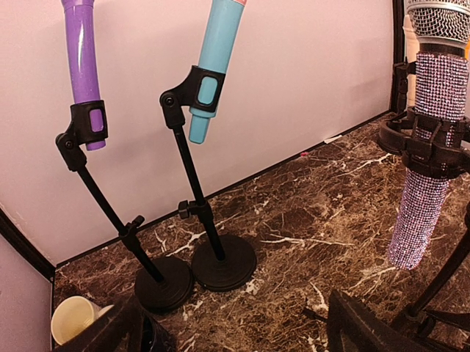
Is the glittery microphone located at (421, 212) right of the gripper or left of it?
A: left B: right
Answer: B
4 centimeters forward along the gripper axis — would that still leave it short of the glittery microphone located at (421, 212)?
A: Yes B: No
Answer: A
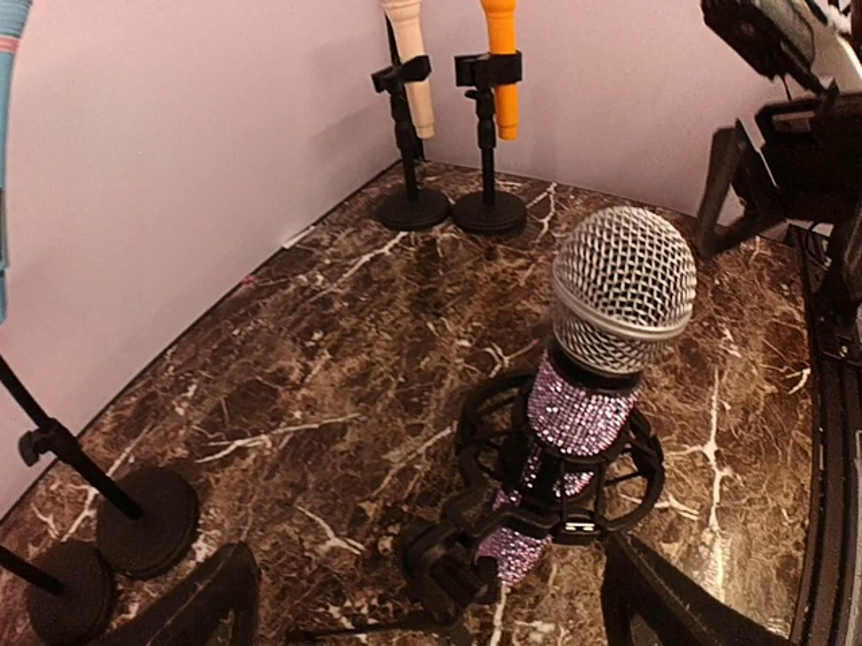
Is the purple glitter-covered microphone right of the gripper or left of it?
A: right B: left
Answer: A
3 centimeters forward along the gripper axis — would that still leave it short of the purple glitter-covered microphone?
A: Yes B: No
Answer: A
